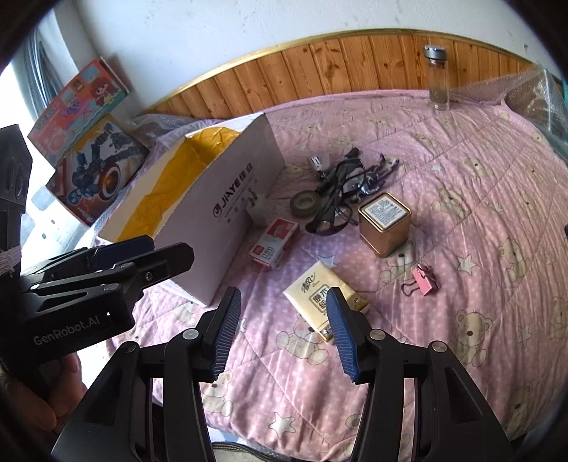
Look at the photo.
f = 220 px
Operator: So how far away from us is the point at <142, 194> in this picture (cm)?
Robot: The depth is 37.2 centimetres.
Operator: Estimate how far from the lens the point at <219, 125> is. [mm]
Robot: Looks like 392 millimetres.
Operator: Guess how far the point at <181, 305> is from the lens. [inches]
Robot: Roughly 11.4 inches.
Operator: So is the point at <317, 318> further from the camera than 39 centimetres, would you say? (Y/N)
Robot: N
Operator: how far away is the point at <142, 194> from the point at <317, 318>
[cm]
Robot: About 39.4 centimetres apart.
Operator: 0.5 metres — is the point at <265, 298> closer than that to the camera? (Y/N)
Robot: Y
